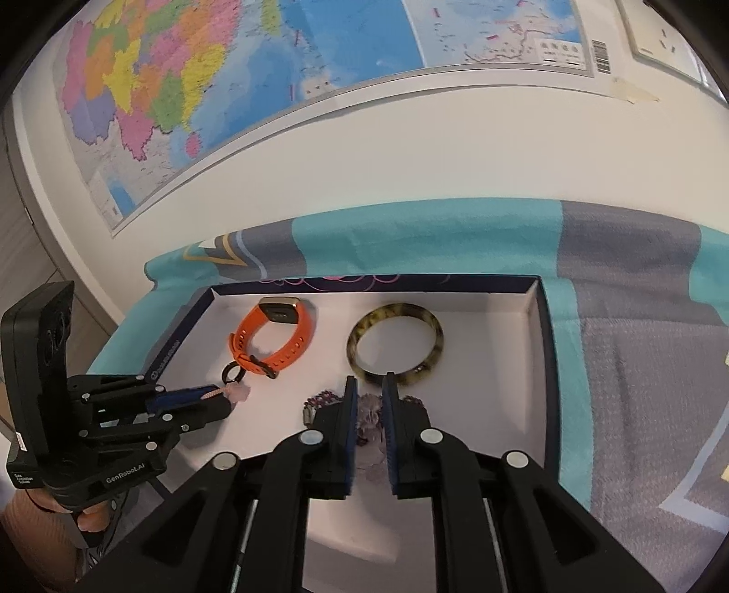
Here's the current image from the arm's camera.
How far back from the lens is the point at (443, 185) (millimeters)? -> I'd say 212 millimeters.
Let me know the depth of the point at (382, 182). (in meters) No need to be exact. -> It's roughly 0.23 meters from the lens.
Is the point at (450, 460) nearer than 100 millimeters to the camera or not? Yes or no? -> Yes
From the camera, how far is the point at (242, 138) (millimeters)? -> I'd say 229 millimeters.
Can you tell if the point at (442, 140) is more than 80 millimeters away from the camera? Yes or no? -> Yes
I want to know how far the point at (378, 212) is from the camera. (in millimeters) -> It's about 238 millimeters away.
